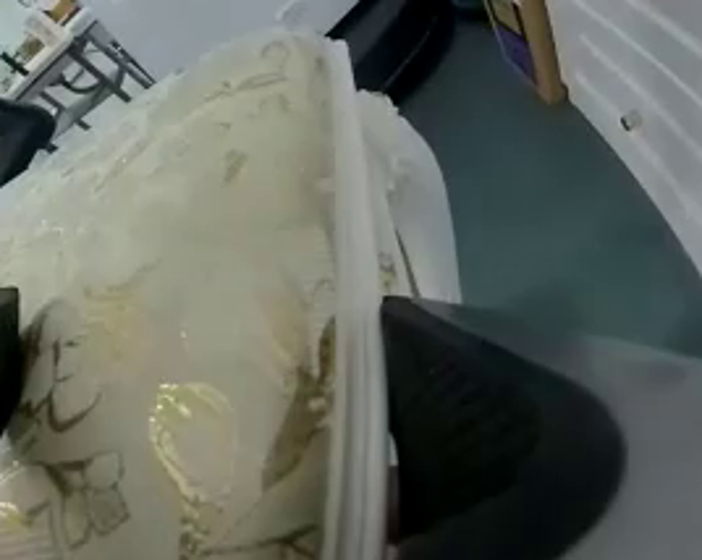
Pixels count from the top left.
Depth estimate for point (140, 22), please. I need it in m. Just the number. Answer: 0.521
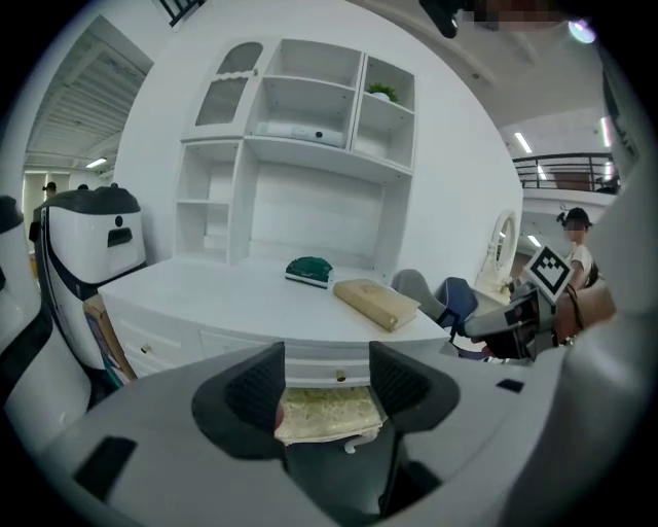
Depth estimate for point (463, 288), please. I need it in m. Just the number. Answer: 1.005
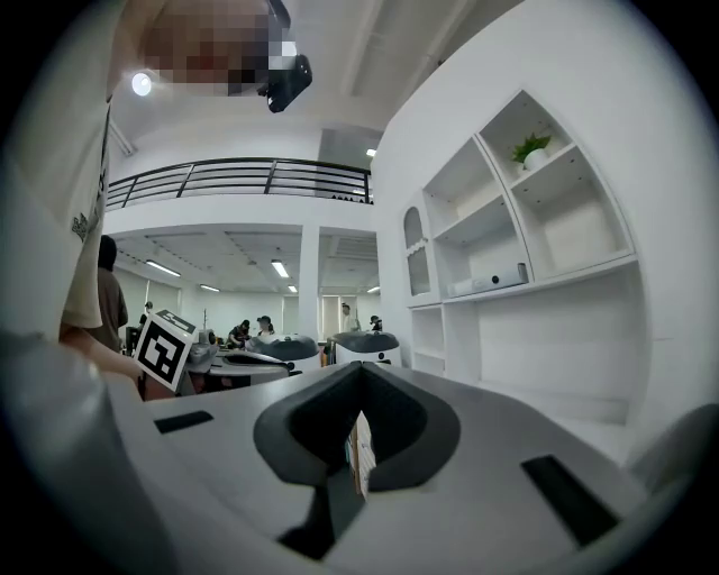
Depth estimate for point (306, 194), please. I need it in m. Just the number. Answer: 2.402
